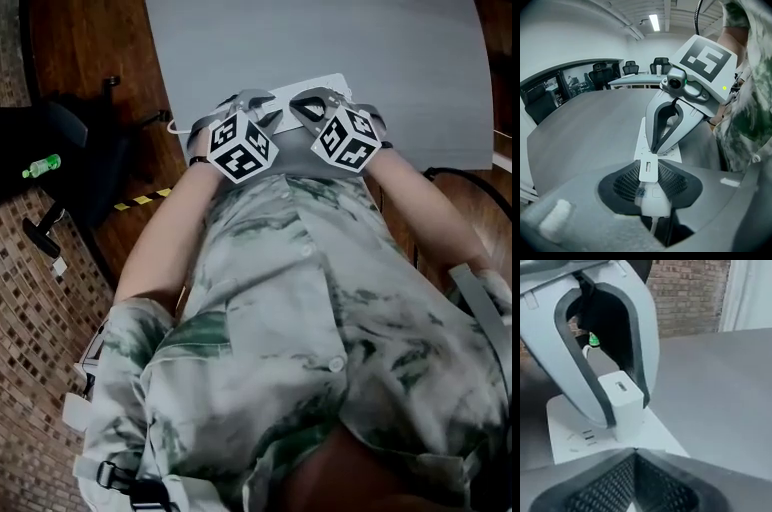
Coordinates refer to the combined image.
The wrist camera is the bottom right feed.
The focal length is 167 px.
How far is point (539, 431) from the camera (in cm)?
15.3
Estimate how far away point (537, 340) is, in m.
0.091
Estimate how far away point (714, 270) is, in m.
1.521
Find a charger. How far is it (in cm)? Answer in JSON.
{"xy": [620, 390], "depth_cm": 11.4}
